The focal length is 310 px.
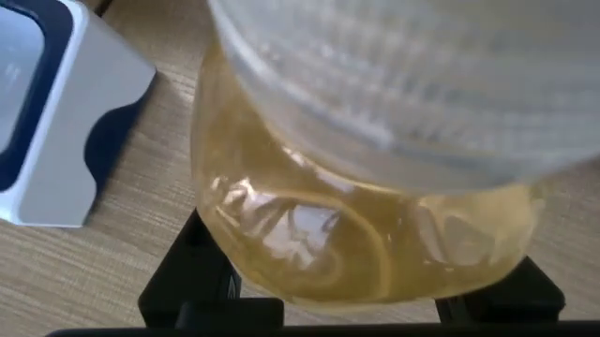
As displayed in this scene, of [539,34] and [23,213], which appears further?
[539,34]

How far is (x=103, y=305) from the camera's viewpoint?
17.6 cm

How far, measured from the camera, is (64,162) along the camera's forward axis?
0.144 meters

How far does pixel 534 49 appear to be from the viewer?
0.654 feet

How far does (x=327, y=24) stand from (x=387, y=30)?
0.039 meters

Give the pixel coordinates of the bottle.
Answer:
(376, 196)

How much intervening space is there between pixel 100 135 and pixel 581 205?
0.944ft

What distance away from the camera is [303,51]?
0.194m

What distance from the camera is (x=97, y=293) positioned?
17.6cm

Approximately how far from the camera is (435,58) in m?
0.196

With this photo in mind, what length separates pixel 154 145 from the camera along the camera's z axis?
189mm

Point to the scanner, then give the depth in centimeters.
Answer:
(47, 140), 13.1 centimeters

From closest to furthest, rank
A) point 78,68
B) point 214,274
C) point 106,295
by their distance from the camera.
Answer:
point 214,274
point 78,68
point 106,295

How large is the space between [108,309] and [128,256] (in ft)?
0.104

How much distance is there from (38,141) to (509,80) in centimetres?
25.9

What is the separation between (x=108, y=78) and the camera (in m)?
0.153

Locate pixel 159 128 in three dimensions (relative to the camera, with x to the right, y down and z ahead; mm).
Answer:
(-87, -24, 190)

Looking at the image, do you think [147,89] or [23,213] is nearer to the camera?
[23,213]

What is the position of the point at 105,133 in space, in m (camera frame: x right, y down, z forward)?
(-0.105, -0.019, 0.164)
